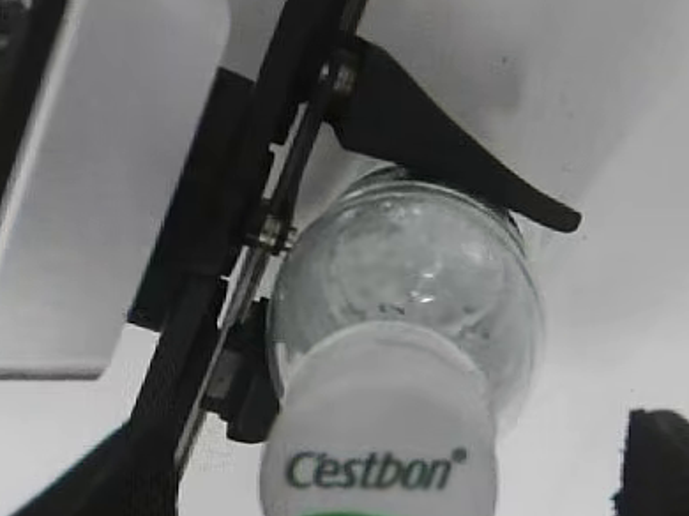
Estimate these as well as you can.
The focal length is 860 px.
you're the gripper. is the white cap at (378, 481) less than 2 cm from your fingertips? yes
